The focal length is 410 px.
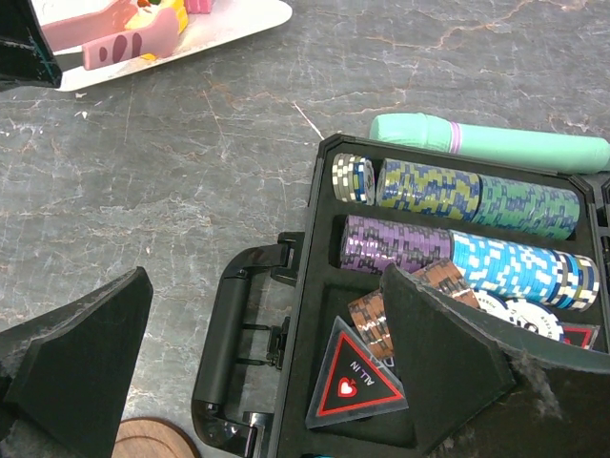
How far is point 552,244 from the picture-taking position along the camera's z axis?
0.992 feet

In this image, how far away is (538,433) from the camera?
6.8 cm

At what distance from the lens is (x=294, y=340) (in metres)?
0.26

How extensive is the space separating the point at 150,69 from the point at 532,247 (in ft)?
1.22

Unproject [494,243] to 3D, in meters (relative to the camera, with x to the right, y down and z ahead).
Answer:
(0.124, 0.010, 0.283)

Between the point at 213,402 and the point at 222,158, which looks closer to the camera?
the point at 213,402

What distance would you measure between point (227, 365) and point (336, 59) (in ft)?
1.04

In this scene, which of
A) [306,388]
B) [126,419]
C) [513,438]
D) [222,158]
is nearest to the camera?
[513,438]

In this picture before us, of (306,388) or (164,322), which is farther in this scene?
(164,322)

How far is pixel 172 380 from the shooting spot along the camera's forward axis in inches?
11.52

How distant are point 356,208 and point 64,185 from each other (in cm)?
25.4

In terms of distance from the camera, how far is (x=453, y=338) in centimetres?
9.5

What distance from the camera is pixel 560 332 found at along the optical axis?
26.8 centimetres

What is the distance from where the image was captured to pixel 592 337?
27.4cm

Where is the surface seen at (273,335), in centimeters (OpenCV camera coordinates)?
(-2.1, 6.9, 26.7)

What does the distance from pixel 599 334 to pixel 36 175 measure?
0.45m

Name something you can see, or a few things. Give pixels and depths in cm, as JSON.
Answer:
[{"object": "case handle", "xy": [228, 334], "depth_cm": 28.7}, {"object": "mint-green tube", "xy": [497, 143], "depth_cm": 35.8}]

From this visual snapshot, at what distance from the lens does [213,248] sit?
33.5cm
